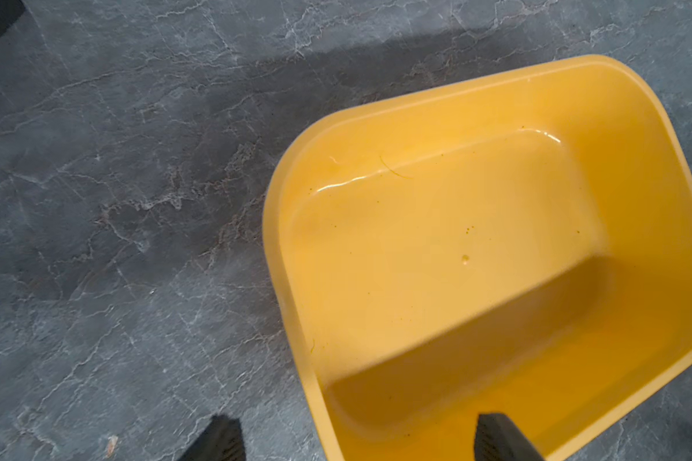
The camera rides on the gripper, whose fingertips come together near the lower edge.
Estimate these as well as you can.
Laterally, the storage box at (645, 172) lies away from the gripper tips by 18.5 cm to the right.
The photo places the storage box at a depth of 24.5 cm.
On the wrist cam picture, the storage box is away from where the fingers aim, vertically, by 0.3 cm up.
